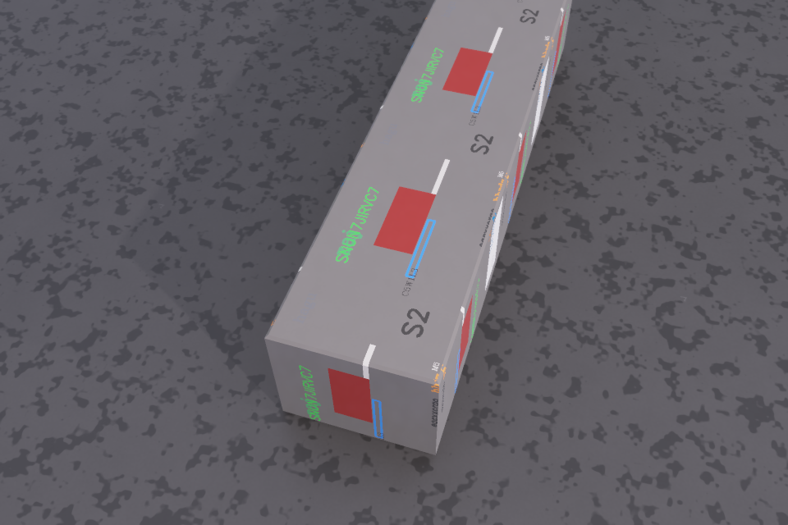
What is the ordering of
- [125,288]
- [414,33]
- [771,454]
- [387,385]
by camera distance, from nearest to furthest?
[387,385] < [771,454] < [125,288] < [414,33]

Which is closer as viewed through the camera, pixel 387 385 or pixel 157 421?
pixel 387 385

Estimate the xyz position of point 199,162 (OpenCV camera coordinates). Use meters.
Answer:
(-0.069, -0.035, 0.287)

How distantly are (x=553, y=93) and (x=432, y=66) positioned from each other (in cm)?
6.8

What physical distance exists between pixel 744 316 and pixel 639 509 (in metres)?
0.07

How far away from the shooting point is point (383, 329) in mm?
195

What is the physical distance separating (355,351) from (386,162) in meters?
0.06

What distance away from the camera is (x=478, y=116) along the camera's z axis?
24.3 cm

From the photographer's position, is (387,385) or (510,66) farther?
(510,66)

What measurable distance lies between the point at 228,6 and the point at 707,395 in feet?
0.81

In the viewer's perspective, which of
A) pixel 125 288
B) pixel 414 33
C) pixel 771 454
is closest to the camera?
pixel 771 454

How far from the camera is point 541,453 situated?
0.21m

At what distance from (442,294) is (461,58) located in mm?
95

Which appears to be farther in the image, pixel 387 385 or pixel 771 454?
pixel 771 454

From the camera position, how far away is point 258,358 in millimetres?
235

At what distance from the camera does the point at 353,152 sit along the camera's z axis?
289 mm

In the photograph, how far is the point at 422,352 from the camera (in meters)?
0.19

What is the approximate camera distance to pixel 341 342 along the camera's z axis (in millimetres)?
193

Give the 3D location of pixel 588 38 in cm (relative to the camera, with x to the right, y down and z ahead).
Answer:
(7.9, -9.1, 32.8)

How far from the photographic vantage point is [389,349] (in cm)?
19.2

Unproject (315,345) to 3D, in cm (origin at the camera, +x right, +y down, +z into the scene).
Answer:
(-1.9, 2.0, 19.3)

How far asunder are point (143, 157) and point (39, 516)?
0.13 meters

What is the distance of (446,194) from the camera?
0.22 metres
